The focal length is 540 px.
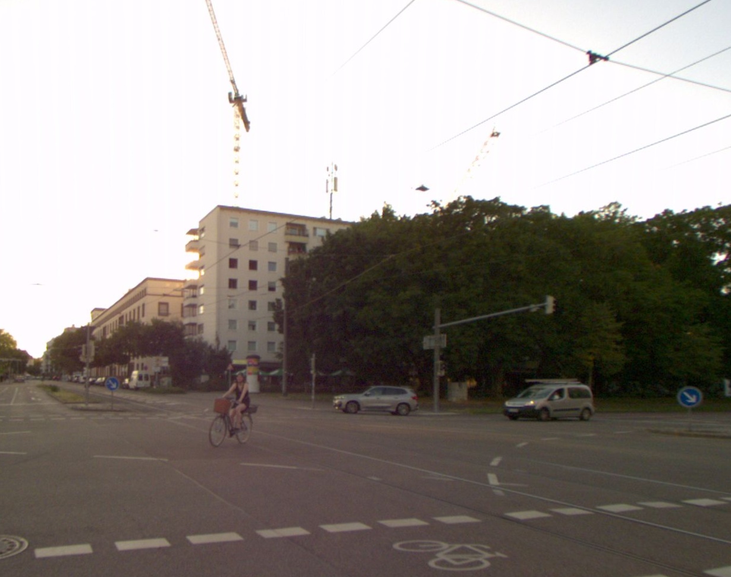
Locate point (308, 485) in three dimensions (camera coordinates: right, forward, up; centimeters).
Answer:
(-93, 852, -315)

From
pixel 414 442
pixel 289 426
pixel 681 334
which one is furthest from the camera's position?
pixel 681 334

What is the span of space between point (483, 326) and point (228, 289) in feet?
140

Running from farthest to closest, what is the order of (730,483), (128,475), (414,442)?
1. (414,442)
2. (730,483)
3. (128,475)

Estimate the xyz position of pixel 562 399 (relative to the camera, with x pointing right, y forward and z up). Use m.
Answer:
(8.54, 28.29, -5.34)

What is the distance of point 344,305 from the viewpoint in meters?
40.3

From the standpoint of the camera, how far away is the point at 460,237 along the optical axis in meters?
43.6

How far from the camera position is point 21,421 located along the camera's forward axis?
1616 cm

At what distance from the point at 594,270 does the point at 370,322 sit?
73.1 feet

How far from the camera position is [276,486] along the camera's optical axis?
8.14m

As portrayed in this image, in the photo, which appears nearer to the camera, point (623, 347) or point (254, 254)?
point (623, 347)

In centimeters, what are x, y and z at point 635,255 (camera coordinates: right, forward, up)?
(2094, 5471, 209)

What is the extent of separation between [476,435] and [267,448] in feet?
25.5

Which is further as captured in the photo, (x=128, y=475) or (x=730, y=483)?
(x=730, y=483)

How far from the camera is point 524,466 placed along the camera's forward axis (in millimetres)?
12039

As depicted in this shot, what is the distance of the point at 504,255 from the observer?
40.4 metres

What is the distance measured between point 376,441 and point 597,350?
3136 cm

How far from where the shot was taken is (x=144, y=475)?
7987 millimetres

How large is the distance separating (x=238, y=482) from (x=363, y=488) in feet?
6.60

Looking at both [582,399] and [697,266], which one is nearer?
[582,399]

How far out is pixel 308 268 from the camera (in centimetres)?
4630

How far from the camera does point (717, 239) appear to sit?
201 feet

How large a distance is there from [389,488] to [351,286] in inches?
1295
